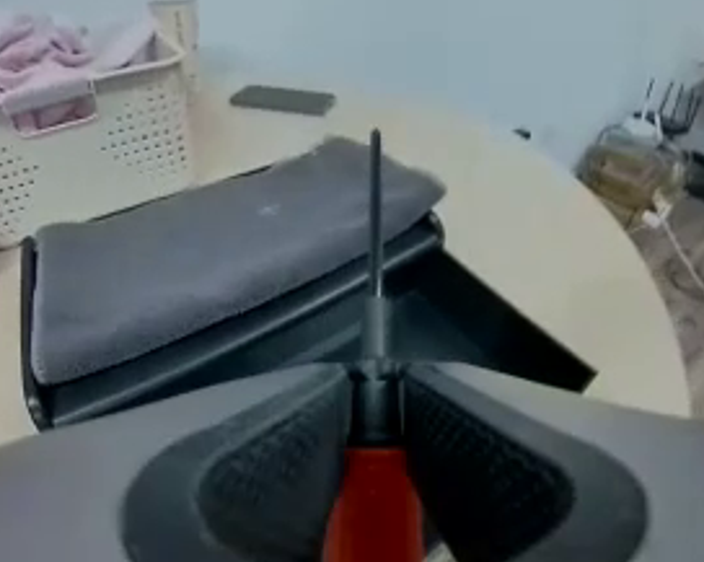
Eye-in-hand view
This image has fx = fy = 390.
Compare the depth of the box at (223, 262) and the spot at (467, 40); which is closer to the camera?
The box at (223, 262).
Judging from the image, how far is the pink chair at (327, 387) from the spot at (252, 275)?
Not found.
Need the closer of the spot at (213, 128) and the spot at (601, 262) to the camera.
The spot at (601, 262).
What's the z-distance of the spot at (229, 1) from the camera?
61.0 cm.
